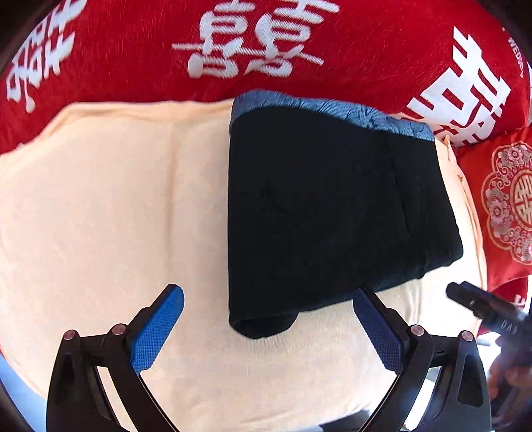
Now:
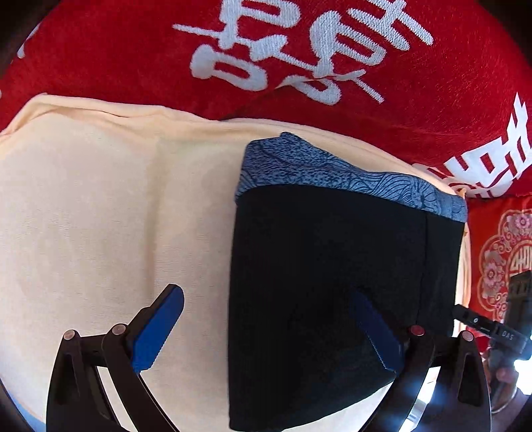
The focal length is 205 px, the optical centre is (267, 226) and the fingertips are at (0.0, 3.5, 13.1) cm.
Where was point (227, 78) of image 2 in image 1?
[212, 73]
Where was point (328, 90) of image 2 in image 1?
[282, 66]
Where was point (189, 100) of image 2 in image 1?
[191, 93]
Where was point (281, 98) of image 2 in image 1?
[251, 79]
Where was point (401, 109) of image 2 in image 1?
[339, 65]
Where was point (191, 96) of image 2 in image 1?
[192, 90]
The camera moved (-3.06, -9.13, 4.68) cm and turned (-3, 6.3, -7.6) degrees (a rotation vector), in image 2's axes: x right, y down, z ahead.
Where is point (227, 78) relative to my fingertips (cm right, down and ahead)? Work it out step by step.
Same point in image 1: (212, 73)
Lens distortion: too large to triangulate
Estimated depth: about 13.8 cm
Right of the camera: about -3.4 cm
Down from the camera: about -12.5 cm
Offset = (right, down, depth) - fingertips = (-3.4, -12.5, 13.8) - (0.0, 3.5, 13.1) = (-3.4, -16.0, 0.7) cm
Would the fingertips close on that exact spot? no
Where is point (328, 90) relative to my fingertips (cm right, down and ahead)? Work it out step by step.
Same point in image 1: (282, 66)
Lens distortion: significant, but it mostly cancels in the depth
With the camera's turn undone = (282, 66) rotated by (3, -6.3, 7.6) degrees = (282, 51)
Shift in x = 282 - 328 = -46 px
Pixels from centre = 282 - 267 = 15 px
Depth = (focal length * move right - pixels from centre * move ahead) / shift = (205 * (-3.06) - 15 * 4.68) / (-46) = (-627.3 - 70.2) / (-46) = -697.5 / (-46) = 15.2 cm
Right of the camera: about 5.5 cm
Down from the camera: about -12.5 cm
Offset = (right, down, depth) - fingertips = (5.5, -12.5, 15.2) - (0.0, 3.5, 13.1) = (5.5, -16.0, 2.1) cm
Would the fingertips close on that exact spot? no
